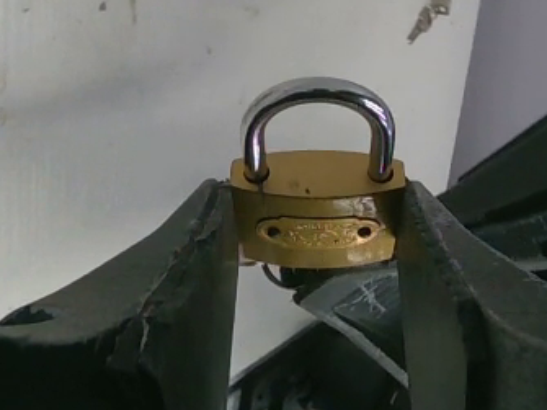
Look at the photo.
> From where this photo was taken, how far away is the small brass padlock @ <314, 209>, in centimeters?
Around 12.9 cm
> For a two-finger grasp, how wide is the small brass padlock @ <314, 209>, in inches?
Around 1.5 in
